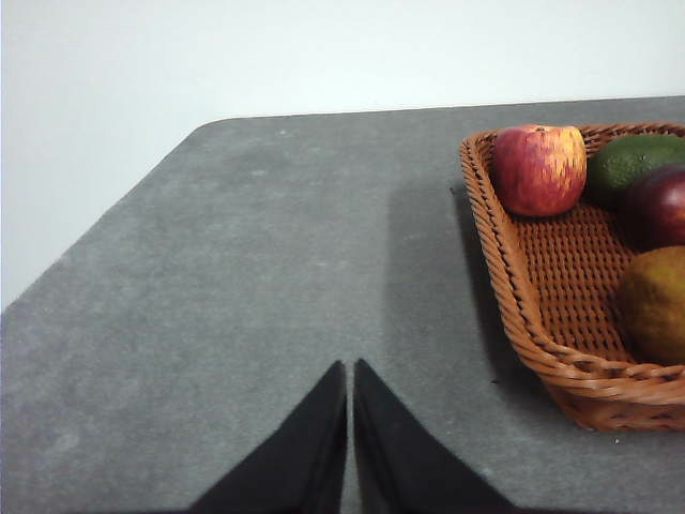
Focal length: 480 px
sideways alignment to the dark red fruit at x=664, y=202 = Right by 20 cm.
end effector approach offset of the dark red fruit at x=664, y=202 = 20 cm.
